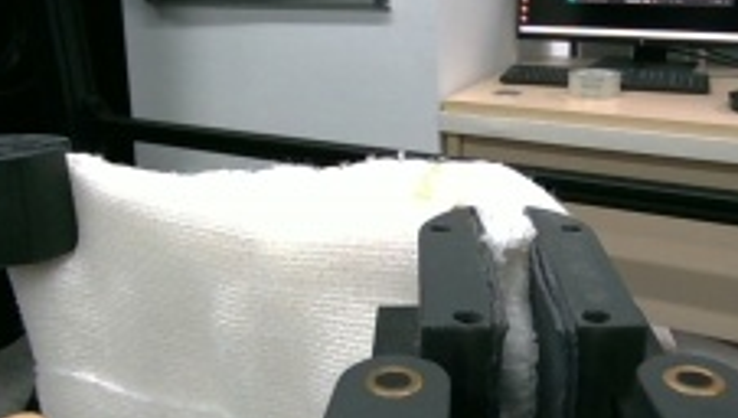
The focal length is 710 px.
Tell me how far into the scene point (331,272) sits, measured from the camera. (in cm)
13.1 cm.
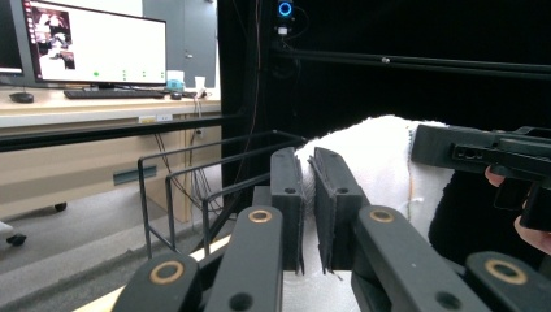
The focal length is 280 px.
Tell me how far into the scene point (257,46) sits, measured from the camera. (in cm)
130.0 cm.
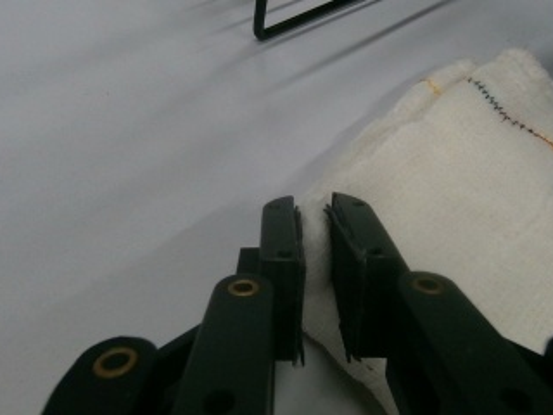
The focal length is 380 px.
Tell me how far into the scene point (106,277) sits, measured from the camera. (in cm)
10.3 cm.
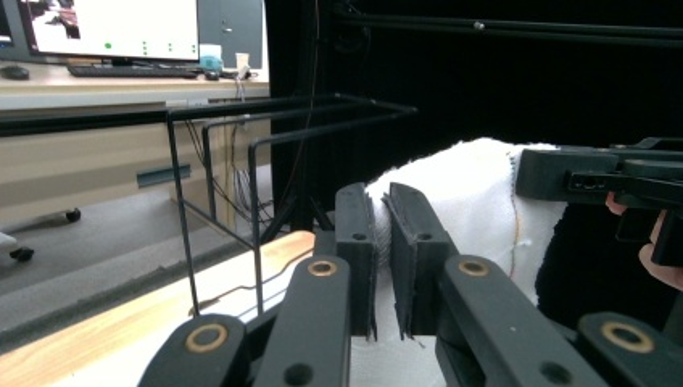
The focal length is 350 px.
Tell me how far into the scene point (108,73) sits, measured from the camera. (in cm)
130.4 cm.
